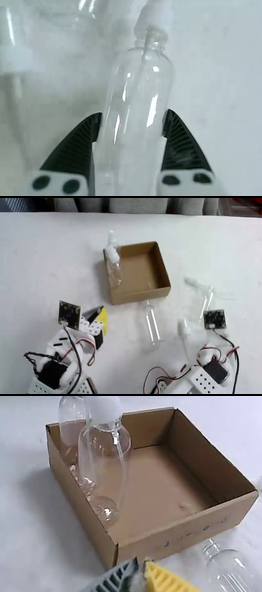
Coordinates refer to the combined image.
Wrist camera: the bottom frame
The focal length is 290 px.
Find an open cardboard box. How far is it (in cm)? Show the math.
Pixel: (230, 487)
Opposite edges: (123, 414), (186, 548)
Apparent span = sqrt((186 - 123)^2 + (548 - 414)^2) = 148 px
Physical span: about 16.9 cm
Depth = focal length * physical span / apparent span = 290 * 16.9 / 148 = 33.1 cm
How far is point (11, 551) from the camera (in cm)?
26.2
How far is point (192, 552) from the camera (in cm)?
30.0
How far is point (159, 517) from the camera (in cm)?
32.0
